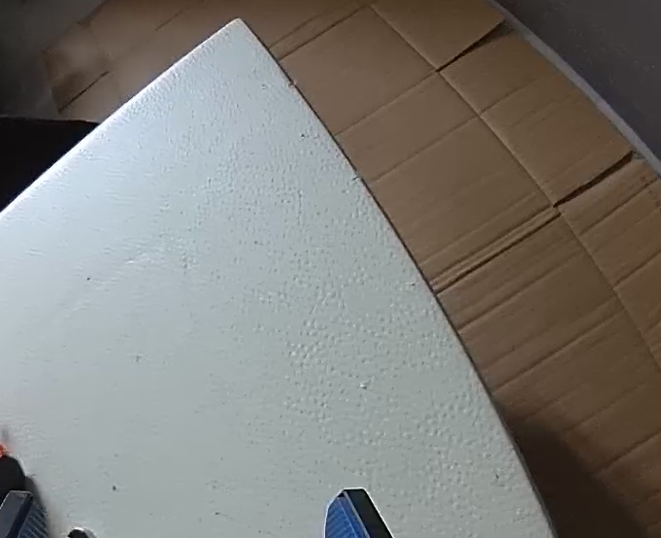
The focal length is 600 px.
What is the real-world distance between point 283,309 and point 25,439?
0.410ft

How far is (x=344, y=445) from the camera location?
6.81 inches

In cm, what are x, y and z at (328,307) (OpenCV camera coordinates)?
(-0.1, 1.2, 19.1)

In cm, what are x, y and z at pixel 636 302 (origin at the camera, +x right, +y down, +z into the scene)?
(32.4, 2.3, 57.0)

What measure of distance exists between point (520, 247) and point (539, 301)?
0.064m

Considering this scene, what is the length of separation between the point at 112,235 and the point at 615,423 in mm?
506

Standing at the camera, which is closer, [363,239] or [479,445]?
[479,445]

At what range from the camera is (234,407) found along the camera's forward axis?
19.1 cm

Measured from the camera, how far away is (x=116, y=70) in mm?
1014

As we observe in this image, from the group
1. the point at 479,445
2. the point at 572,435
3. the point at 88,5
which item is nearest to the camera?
the point at 479,445

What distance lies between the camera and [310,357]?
0.187m

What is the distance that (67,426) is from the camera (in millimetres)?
213

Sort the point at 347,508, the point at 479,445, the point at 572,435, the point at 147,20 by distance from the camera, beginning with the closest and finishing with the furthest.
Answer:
the point at 347,508 → the point at 479,445 → the point at 572,435 → the point at 147,20

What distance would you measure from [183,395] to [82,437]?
0.162 feet

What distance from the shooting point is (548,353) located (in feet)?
1.914

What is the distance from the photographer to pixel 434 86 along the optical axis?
2.469 feet

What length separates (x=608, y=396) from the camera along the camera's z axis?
547 millimetres

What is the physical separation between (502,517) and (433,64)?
0.712 meters

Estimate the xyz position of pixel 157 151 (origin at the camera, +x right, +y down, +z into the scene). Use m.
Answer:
(-0.072, -0.051, 0.247)

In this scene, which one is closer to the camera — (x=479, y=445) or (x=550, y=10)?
(x=479, y=445)

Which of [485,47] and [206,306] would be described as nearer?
[206,306]

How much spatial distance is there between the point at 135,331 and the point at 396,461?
0.112m

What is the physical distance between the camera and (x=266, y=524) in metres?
0.171
